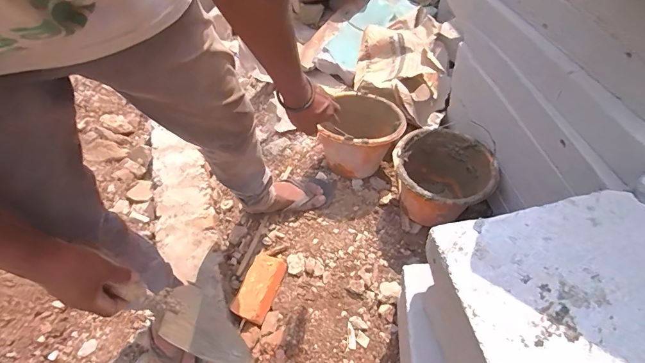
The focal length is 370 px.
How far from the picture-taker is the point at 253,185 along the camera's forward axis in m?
0.894

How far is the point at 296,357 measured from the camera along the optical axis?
31.90 inches

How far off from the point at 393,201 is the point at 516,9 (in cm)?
52.0

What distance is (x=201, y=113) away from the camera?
59.1cm

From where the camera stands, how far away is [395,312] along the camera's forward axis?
82.6 cm

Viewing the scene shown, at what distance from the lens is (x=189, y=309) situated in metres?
0.538

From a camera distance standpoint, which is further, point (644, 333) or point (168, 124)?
point (168, 124)

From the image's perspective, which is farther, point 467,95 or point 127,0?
point 467,95

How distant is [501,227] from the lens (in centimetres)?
46.4

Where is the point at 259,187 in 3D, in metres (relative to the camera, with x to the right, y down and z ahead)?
(-0.157, 0.015, 0.919)

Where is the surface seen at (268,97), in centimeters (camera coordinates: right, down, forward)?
(-19.4, -30.5, 133.4)

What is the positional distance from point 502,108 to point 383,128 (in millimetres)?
311

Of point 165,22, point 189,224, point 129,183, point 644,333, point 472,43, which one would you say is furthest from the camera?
point 129,183

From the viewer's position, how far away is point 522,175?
783 mm

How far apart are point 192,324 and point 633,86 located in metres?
0.730

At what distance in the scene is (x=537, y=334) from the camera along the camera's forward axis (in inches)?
15.33

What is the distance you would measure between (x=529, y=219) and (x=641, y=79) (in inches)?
10.89

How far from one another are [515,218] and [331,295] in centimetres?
52.0

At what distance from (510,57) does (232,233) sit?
2.658 ft

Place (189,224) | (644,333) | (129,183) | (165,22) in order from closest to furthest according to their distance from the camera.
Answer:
(644,333) → (165,22) → (189,224) → (129,183)

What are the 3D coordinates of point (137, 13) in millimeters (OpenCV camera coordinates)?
(-211, -191, 421)

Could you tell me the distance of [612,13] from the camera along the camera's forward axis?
21.36 inches

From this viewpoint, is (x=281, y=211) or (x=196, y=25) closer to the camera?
(x=196, y=25)
